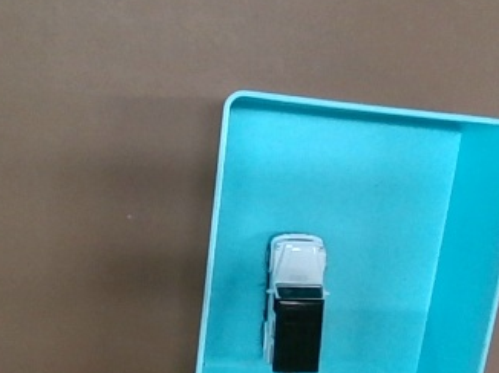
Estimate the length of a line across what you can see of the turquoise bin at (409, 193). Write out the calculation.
Actual size ≈ 25.6 cm
Opposite edges: (206, 279), (495, 311)
Size in pixels = √((495 - 206)² + (311 - 279)²) = 291 px
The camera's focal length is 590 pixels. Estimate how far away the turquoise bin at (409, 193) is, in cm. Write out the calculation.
Depth = focal length · actual size / size in pixels = 590 · 25.6 / 291 = 51.9 cm
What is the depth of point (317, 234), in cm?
56.5
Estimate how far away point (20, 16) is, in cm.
50.5
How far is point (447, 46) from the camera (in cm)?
53.3
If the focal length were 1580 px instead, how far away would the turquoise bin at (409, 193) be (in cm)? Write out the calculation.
Depth = focal length · actual size / size in pixels = 1580 · 25.6 / 291 = 139.0 cm
